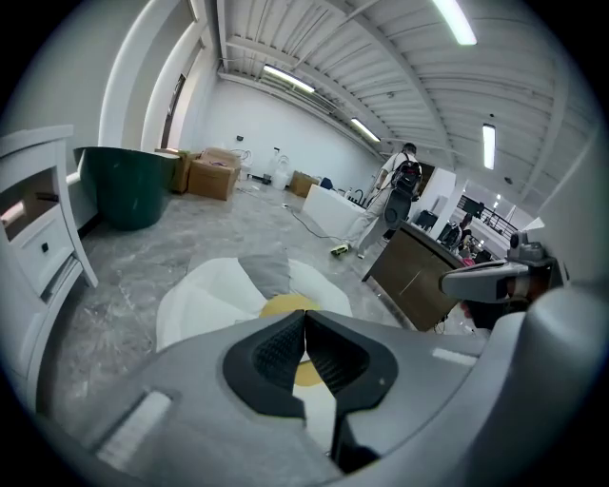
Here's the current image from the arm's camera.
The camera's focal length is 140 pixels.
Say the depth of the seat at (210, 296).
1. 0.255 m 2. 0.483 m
2.
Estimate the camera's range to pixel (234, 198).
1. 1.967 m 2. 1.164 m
1.
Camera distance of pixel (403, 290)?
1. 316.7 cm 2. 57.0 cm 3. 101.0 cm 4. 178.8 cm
3.
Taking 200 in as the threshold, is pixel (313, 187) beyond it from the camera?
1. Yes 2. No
2.
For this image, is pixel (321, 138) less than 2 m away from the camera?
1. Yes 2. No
2.
